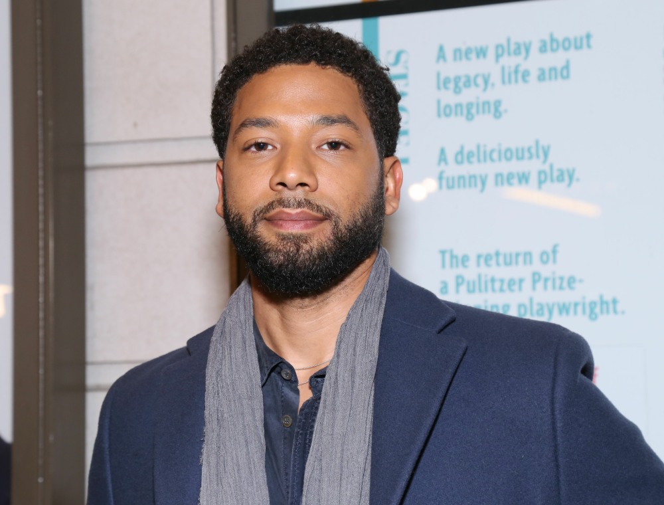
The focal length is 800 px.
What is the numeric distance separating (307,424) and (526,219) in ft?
4.37

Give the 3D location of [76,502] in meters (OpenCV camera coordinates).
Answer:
(-0.99, 0.96, 3.08)

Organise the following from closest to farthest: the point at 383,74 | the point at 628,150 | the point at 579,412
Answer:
the point at 579,412, the point at 383,74, the point at 628,150

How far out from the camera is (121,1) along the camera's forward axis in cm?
331

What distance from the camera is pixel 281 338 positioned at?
229cm

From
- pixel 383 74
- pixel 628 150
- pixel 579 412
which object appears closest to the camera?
pixel 579 412

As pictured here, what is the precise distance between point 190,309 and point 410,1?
1.50 meters

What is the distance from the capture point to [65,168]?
3117 mm

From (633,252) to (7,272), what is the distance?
236cm

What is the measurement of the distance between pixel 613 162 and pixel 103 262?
2.03 m

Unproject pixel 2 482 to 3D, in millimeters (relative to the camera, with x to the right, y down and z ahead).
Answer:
(-1246, 871, 3025)

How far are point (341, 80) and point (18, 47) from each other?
4.90 ft

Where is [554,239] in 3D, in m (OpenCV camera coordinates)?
(0.83, -0.05, 2.98)

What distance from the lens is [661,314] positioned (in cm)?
286

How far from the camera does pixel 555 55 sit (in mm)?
3016

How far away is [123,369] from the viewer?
323 centimetres

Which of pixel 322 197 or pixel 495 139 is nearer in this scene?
pixel 322 197

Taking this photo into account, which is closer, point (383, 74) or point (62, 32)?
point (383, 74)

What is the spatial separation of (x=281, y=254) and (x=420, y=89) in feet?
4.24

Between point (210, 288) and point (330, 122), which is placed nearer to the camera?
point (330, 122)

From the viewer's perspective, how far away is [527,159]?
119 inches

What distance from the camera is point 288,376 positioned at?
7.31 feet

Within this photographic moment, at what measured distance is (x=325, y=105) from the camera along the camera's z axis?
2221 millimetres
